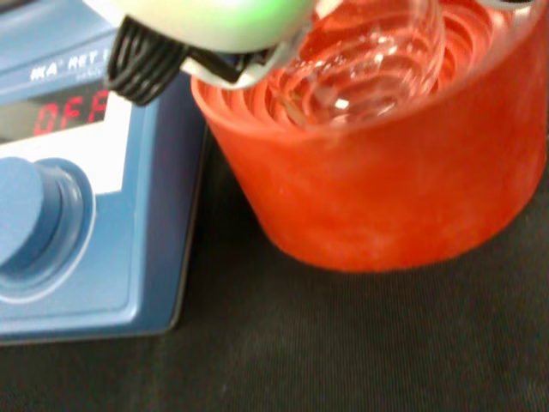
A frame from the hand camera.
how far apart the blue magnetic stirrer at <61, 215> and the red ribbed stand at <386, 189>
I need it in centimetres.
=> ~8.4 cm.
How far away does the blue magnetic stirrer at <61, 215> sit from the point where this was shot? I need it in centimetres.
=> ~13.9 cm.
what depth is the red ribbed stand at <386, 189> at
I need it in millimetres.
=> ~125 mm.
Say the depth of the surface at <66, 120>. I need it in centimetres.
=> ~16.1 cm.
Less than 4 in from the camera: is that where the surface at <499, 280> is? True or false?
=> False.
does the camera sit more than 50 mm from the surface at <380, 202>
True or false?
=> True.
